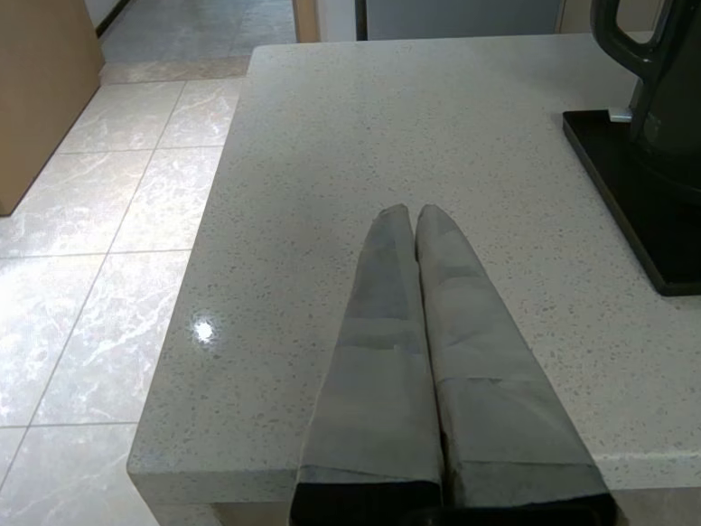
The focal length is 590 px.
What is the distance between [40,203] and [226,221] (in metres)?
1.98

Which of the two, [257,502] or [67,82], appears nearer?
[257,502]

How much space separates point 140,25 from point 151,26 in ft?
0.24

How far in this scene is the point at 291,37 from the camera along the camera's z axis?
11.352 ft

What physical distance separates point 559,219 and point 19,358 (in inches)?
62.71

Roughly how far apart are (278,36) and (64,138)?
145.1 cm

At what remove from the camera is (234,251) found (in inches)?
19.11

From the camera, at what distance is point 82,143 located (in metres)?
2.55

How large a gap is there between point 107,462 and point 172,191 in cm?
111.8

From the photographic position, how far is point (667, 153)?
0.49 metres

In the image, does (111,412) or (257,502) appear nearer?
(257,502)

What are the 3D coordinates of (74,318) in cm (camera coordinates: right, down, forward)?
(-80.0, 16.1, 172.3)

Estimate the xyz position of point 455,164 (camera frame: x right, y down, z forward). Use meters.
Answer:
(0.102, -0.094, 0.565)

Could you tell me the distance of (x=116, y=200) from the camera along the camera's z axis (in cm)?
218.5

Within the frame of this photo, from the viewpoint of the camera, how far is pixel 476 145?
589 mm

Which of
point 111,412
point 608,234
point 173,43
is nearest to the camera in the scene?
point 608,234

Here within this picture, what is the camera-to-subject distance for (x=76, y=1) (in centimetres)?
283.7

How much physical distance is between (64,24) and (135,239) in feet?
4.43

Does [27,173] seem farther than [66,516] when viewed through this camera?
Yes

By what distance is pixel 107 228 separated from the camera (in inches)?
80.95

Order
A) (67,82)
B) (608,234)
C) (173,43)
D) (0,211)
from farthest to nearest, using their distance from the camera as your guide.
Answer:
(173,43) → (67,82) → (0,211) → (608,234)

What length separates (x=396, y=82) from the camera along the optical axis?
70.6 cm

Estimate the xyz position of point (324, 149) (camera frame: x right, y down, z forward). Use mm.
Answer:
(-25, -115, 599)
